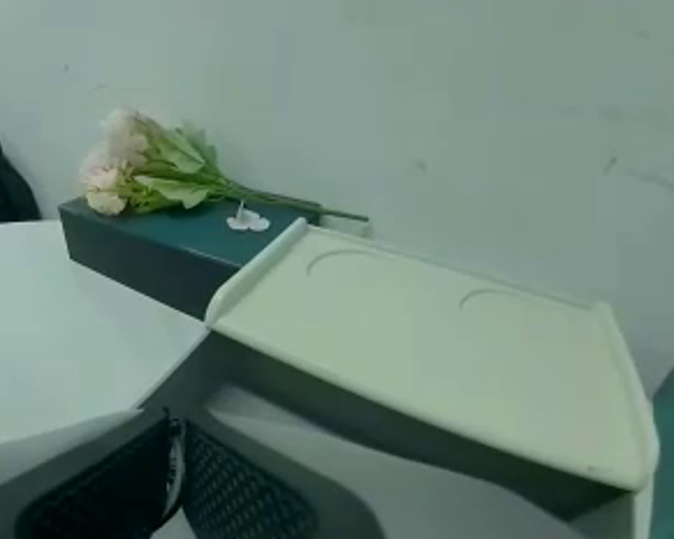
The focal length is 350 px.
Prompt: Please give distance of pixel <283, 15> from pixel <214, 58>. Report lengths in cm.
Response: About 8.7 cm

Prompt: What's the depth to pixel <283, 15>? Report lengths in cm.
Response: About 27.7 cm

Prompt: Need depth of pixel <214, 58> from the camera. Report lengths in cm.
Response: About 31.1 cm

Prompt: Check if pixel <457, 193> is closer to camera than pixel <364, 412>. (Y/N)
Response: N

